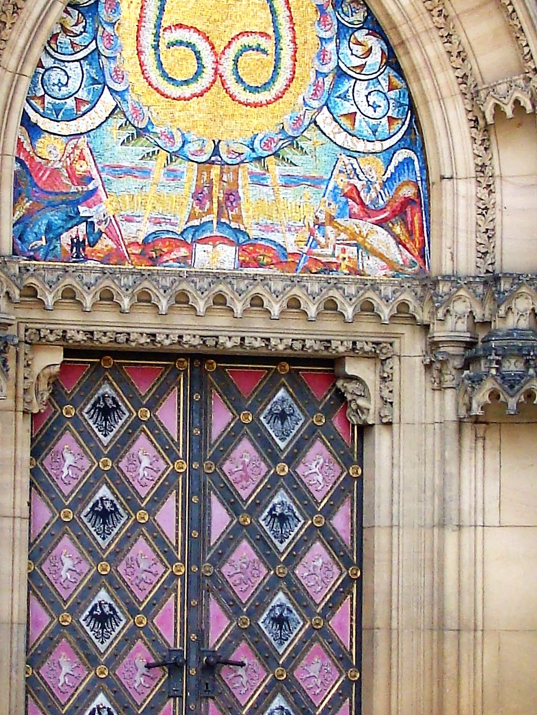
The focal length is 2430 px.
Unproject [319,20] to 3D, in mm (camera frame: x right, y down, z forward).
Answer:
(243, -1615, 11640)

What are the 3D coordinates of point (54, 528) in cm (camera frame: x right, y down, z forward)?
(-99, 79, 1121)

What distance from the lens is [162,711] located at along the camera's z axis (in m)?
11.3

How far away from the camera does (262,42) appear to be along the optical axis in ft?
37.9

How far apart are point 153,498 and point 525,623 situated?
1.81m

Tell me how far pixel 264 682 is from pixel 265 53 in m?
2.98

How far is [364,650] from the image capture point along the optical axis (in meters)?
11.5

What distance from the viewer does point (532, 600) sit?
11.2 metres

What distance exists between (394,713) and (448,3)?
3344 millimetres

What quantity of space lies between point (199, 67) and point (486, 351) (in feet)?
6.29

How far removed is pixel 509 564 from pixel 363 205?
72.2 inches

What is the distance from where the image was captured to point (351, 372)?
11.5 meters

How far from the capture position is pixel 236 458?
11494mm

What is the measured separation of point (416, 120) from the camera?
38.4 ft

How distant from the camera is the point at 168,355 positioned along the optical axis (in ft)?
37.6

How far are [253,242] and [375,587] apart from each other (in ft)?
5.63

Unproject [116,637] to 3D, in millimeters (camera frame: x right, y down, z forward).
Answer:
(-700, 1297, 11259)

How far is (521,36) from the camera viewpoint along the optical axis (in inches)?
445
